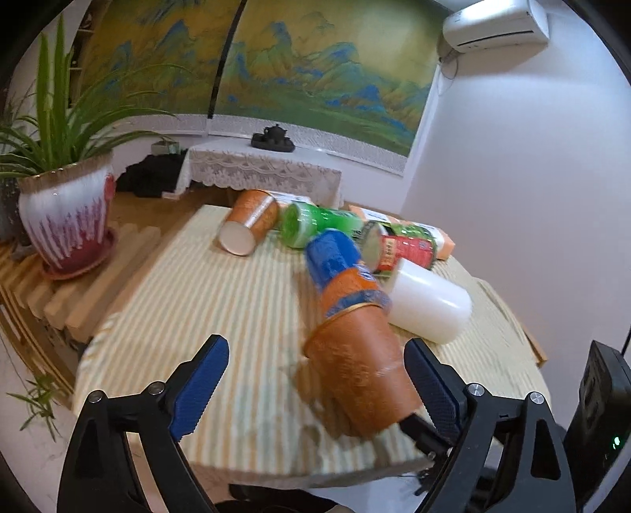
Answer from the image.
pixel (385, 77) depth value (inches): 50.0
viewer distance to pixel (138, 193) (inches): 42.6
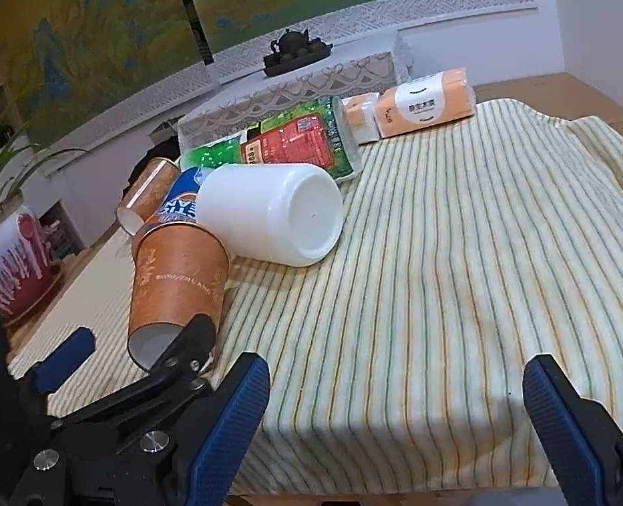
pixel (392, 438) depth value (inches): 6.9
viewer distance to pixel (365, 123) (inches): 17.8
